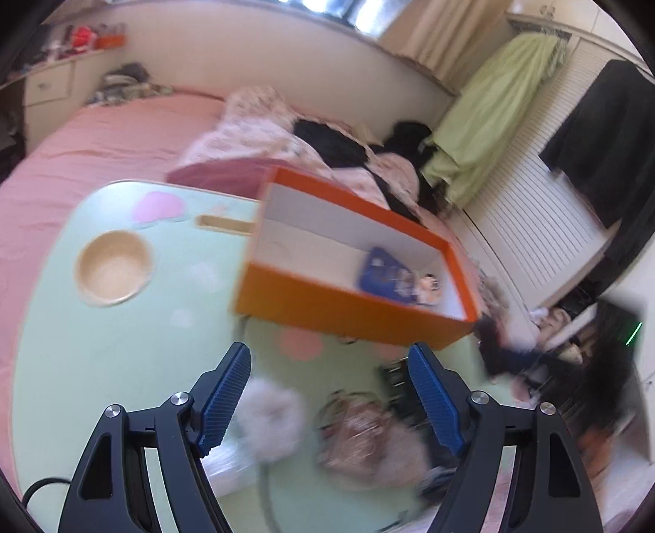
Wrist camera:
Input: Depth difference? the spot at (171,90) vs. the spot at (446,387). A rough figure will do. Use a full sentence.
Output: Relative to the camera, the spot at (171,90) is deeper than the spot at (446,387) by 781 mm.
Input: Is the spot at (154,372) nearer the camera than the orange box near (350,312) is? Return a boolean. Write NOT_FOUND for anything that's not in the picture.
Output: true
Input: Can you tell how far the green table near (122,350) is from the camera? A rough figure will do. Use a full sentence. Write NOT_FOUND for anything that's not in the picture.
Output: The green table near (122,350) is at a depth of 125 mm.
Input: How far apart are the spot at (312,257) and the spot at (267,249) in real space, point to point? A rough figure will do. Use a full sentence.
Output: As the crow flies, the spot at (312,257) to the spot at (267,249) is 52 mm.
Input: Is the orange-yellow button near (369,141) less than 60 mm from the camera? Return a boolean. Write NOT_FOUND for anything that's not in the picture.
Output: NOT_FOUND
